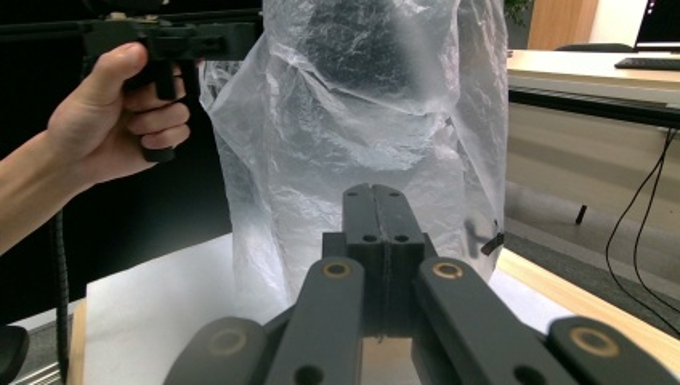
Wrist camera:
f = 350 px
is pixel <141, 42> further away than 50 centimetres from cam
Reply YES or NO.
NO
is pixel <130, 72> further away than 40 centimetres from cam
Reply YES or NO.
NO
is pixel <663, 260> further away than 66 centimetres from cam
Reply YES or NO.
YES
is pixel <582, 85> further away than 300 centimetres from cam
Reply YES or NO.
NO
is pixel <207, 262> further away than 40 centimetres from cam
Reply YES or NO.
YES
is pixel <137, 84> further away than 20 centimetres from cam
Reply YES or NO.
YES
